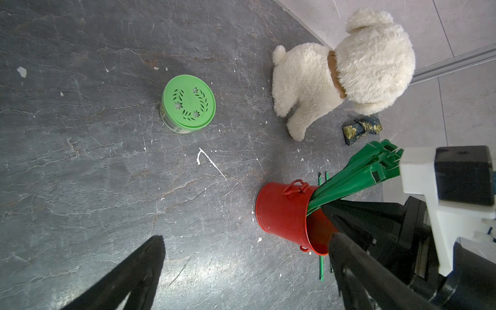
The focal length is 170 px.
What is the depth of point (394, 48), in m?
0.247
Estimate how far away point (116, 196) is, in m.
0.211
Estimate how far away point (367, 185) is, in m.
0.183
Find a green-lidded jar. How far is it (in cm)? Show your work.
Location: (188, 103)
Endpoints: (161, 100), (215, 109)
Size in the image = √((215 - 161)² + (109 - 100)²) = 55 px
Physical size ≈ 6.9 cm
Distance from the camera = focal length × physical size / size in the image = 170 × 6.9 / 55 = 21.3 cm
